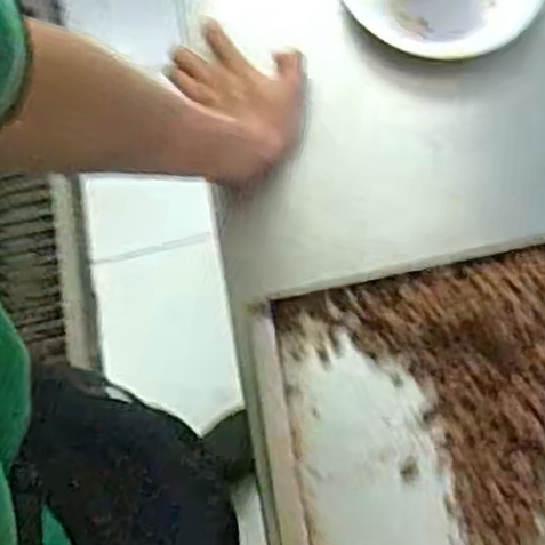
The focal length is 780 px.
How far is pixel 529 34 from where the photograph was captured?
0.685 m

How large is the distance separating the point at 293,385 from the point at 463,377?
137mm

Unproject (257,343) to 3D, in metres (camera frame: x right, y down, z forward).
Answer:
(-0.009, 0.055, 0.653)

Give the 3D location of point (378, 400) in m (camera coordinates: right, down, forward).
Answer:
(0.088, 0.100, 0.637)

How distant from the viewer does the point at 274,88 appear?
675mm

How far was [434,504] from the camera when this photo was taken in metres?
0.616

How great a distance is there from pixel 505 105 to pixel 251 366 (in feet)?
1.072

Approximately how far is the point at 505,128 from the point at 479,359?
220mm

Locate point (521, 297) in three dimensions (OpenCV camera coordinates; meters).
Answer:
(0.201, 0.020, 0.613)

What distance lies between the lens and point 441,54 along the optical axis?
687 mm

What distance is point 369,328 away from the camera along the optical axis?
2.102 ft

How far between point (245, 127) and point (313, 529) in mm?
314

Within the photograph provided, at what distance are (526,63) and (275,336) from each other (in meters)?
0.342

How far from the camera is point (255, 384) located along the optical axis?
0.653 metres

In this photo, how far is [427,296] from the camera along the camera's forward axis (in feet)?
2.060

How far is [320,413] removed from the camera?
64.4 cm

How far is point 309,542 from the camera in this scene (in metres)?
0.629

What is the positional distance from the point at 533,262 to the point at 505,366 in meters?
0.086
